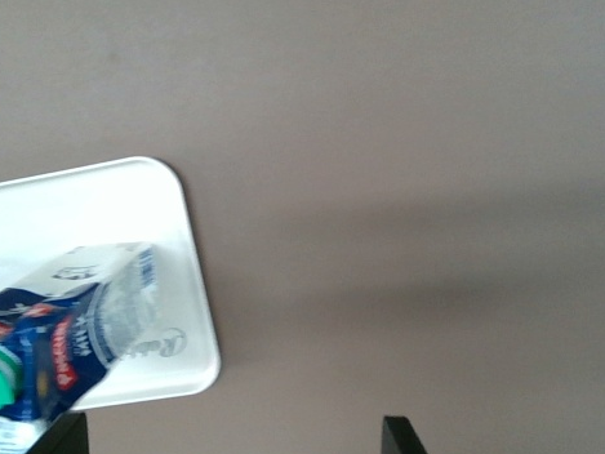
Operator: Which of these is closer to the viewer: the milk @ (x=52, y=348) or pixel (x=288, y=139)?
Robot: milk @ (x=52, y=348)
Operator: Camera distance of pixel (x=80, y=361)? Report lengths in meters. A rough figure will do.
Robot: 0.31
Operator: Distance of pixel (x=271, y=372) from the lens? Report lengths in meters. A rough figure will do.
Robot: 0.46
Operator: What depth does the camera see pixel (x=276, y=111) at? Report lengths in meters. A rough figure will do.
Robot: 0.41
